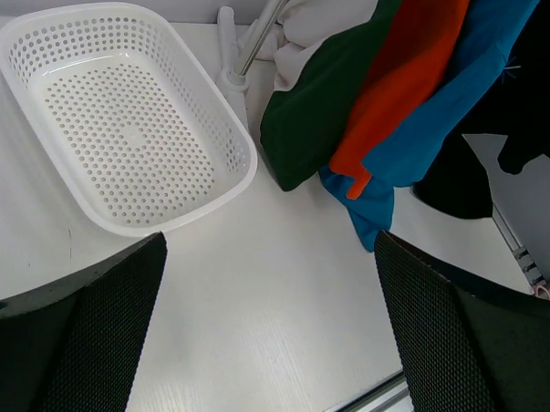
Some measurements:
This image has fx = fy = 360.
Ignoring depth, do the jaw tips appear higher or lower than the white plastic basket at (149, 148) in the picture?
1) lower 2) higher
1

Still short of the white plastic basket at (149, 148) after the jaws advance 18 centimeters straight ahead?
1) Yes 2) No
1

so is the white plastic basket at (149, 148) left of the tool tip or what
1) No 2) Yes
2

